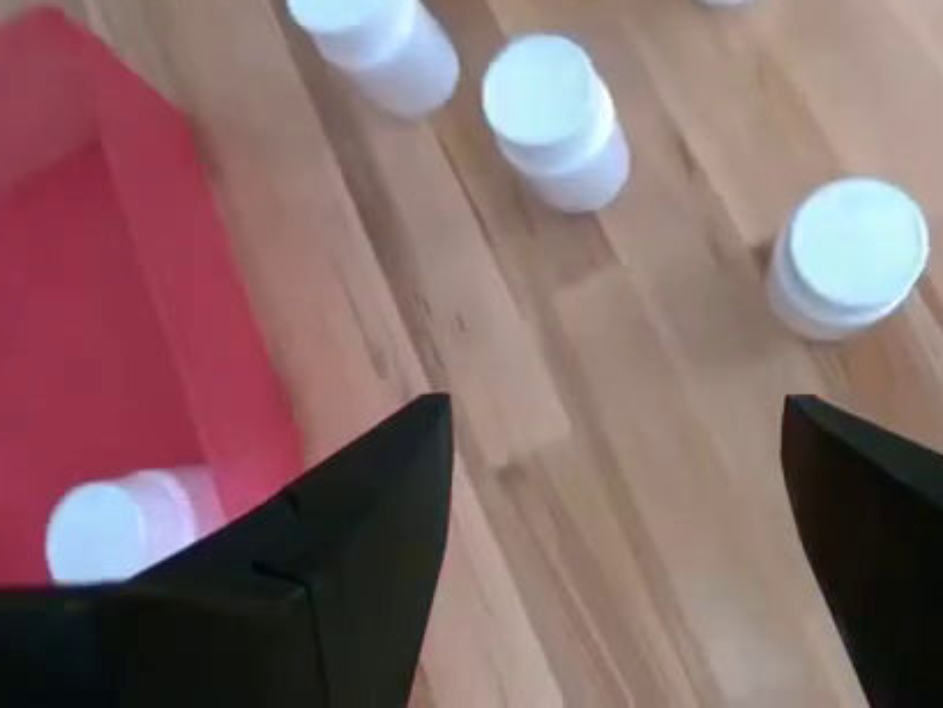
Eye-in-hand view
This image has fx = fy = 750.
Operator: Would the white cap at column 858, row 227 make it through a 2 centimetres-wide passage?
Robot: no
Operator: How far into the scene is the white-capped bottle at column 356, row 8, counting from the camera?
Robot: 24.7 centimetres
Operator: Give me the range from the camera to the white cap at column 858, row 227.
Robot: 20.0 centimetres
